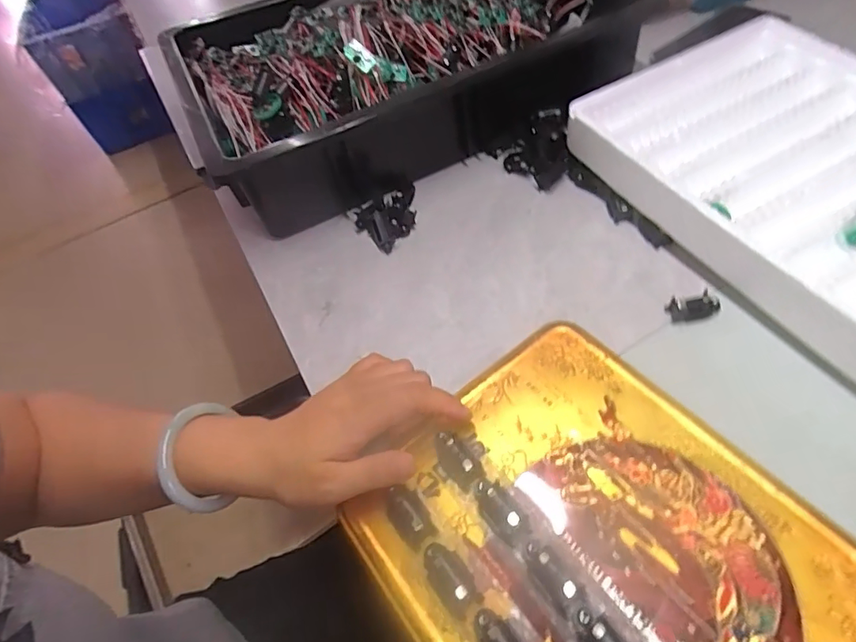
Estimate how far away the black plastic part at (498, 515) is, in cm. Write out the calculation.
Edges: (481, 480), (519, 540)
Actual span: about 3.8 cm
Span in pixels = sqrt((519 - 481)^2 + (540 - 480)^2) = 71 px
Focal length: about 520 px
Depth = focal length * actual span / span in pixels = 520 * 3.8 / 71 = 27.8 cm
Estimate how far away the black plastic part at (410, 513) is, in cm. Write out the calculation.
Edges: (391, 489), (425, 542)
Actual span: about 3.4 cm
Span in pixels = sqrt((425 - 391)^2 + (542 - 489)^2) = 63 px
Depth = focal length * actual span / span in pixels = 520 * 3.4 / 63 = 28.1 cm
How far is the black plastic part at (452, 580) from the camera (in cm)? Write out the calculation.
Edges: (428, 544), (469, 607)
Actual span: about 3.7 cm
Span in pixels = sqrt((469 - 428)^2 + (607 - 544)^2) = 75 px
Depth = focal length * actual span / span in pixels = 520 * 3.7 / 75 = 25.7 cm
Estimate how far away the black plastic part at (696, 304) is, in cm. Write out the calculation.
Edges: (666, 313), (719, 300)
Actual span: about 3.9 cm
Span in pixels = sqrt((719 - 666)^2 + (313 - 300)^2) = 55 px
Depth = focal length * actual span / span in pixels = 520 * 3.9 / 55 = 36.9 cm
